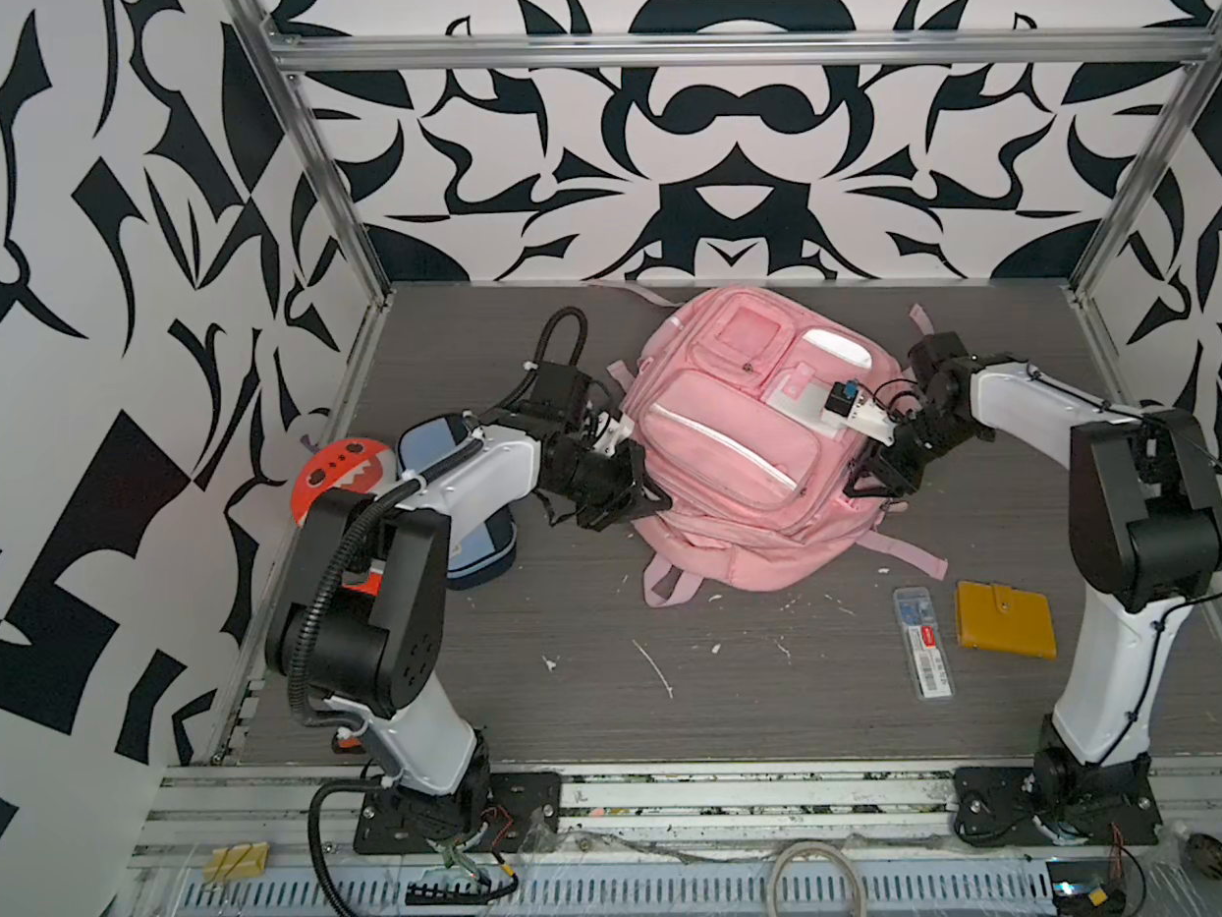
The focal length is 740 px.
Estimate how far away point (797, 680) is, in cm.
84.2
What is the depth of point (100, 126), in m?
0.70
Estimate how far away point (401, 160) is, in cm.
110.7
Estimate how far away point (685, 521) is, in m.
0.87
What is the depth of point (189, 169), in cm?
82.4
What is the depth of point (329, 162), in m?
1.09
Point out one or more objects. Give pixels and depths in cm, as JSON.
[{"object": "clear pen refill box", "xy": [915, 605], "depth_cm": 88.3}, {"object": "yellow tape piece", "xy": [244, 860], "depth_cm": 71.4}]
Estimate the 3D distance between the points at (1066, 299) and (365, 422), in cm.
113.4
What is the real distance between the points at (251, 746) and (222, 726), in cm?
7.9
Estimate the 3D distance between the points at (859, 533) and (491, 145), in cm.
74.6
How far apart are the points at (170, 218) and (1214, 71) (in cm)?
127.2
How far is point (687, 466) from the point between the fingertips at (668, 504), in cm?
5.1
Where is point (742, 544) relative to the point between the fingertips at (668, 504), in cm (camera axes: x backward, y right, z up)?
1.6, 8.8, -4.5
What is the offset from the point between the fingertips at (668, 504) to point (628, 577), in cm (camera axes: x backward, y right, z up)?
-2.4, -5.1, -9.5
